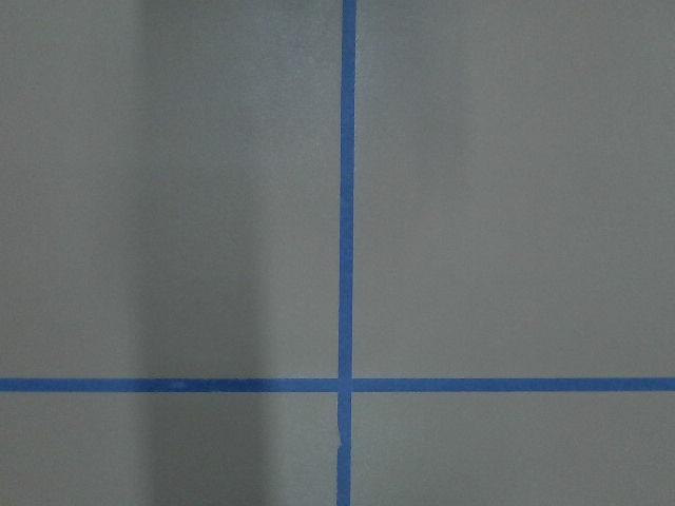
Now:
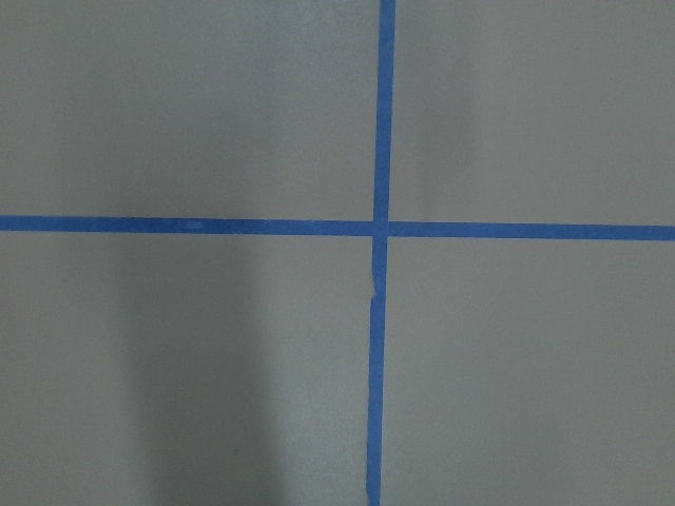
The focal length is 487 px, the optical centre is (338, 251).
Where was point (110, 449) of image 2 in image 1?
out of view
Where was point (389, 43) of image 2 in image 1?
[349, 223]
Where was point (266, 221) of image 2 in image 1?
[241, 380]
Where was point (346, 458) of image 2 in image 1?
out of view
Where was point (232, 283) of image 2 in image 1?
[210, 436]
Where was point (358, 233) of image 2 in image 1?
[324, 389]
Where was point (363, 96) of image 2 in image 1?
[327, 268]
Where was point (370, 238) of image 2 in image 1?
[336, 394]
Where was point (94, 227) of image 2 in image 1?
[87, 387]
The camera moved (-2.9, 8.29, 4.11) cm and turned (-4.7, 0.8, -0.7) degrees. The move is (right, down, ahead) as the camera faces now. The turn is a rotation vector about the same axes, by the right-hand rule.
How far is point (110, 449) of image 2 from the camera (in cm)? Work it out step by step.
In image 1: out of view, so can't triangulate
Estimated depth ≈ 32.6 cm
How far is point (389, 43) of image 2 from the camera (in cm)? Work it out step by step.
In image 1: (349, 223)
Lens distortion: small
Without the rotation = (349, 223) rotated by (4.7, -0.8, 0.7) degrees = (343, 183)
Parallax in y = 183 - 43 = 140 px
Pixels from centre = 183 - 251 = -68 px
Depth = (focal length * move down - pixels from centre * move ahead) / parallax = (487 * 8.29 - (-68) * 4.11) / 140 = (4037.23 - (-279.48)) / 140 = 4316.71 / 140 = 30.8 cm
